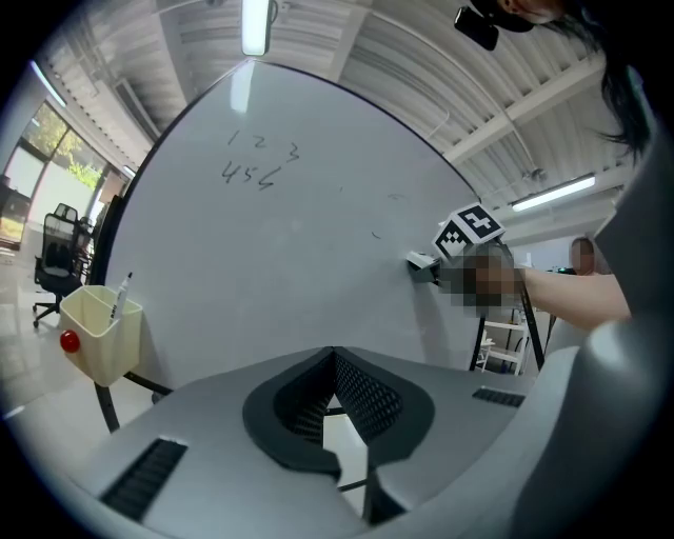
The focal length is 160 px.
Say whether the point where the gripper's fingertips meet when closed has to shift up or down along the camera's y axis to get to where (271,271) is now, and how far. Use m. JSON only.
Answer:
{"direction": "up", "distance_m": 0.050}

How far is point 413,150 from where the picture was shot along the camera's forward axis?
438mm

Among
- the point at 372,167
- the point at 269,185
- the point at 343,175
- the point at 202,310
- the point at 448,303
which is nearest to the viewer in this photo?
the point at 202,310

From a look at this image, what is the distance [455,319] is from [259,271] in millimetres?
584

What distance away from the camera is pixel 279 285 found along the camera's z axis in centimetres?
24.8

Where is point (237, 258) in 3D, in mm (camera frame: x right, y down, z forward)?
(-154, -16, 224)

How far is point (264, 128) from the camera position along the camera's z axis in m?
0.250

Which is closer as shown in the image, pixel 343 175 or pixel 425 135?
pixel 343 175

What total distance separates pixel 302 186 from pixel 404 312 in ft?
1.148

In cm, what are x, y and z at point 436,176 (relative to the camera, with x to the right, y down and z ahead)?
(36.7, -34.0, 47.7)

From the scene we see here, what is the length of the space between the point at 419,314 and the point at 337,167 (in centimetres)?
40.1

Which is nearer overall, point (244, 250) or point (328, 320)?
point (244, 250)

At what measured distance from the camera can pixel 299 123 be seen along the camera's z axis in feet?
0.926

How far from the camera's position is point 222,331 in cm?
20.5

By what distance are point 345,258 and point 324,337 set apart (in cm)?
15.1

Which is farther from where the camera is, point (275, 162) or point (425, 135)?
point (425, 135)

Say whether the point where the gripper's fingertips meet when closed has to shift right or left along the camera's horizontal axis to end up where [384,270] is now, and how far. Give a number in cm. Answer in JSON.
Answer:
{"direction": "right", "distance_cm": 9.8}

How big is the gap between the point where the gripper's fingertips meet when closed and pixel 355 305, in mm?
193

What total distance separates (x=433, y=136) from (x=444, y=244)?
221.2 centimetres

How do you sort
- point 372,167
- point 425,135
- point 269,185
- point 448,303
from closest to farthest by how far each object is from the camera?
1. point 269,185
2. point 372,167
3. point 448,303
4. point 425,135

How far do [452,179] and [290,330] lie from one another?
0.797 meters

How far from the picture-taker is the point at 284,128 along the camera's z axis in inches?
10.56

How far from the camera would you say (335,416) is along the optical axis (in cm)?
24.7

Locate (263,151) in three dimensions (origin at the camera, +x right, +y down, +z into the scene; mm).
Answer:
(-139, -227, 249)

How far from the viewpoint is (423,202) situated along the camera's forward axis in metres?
0.423

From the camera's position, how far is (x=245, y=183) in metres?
0.235

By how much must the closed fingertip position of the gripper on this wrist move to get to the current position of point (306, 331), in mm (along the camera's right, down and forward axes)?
(-58, 53, 149)
